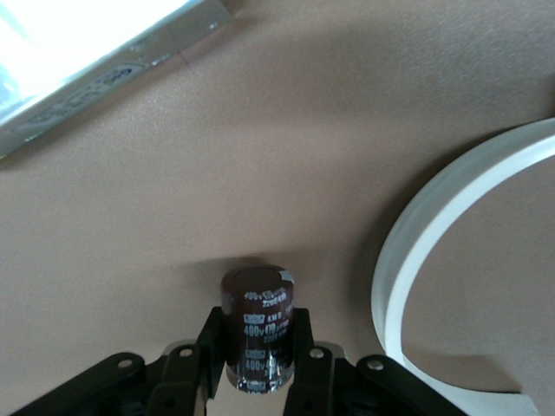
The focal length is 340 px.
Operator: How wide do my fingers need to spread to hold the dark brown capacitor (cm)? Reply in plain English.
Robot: I'd put it at 2.6 cm.
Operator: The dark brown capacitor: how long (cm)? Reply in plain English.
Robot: Best guess, 5.1 cm.
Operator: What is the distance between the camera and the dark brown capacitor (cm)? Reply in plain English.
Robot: The dark brown capacitor sits about 12.8 cm away.
